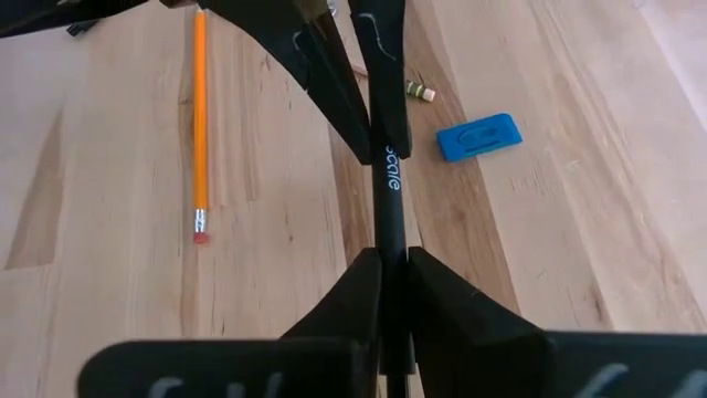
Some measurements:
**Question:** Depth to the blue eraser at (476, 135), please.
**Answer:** About 21.5 cm.

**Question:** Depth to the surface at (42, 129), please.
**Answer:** About 25.3 cm.

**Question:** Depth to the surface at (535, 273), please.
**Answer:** About 19.3 cm.

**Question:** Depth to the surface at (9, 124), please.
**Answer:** About 25.6 cm.

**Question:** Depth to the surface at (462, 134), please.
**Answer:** About 21.5 cm.

